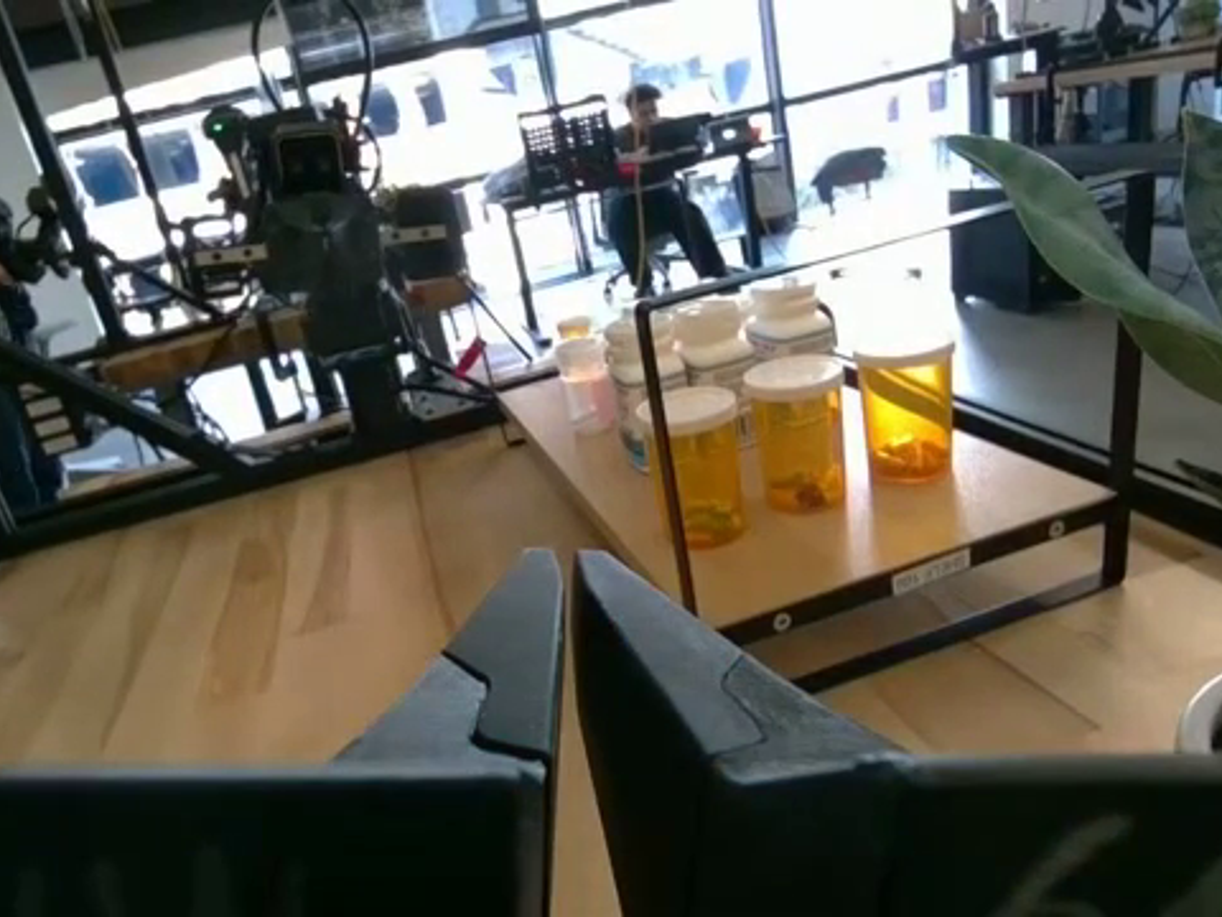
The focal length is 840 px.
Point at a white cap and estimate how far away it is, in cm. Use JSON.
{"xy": [803, 378], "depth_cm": 36.4}
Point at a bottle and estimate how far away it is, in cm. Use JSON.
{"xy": [719, 355], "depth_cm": 45.7}
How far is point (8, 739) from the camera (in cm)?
45.1
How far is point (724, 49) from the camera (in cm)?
355.8
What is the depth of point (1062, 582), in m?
0.36
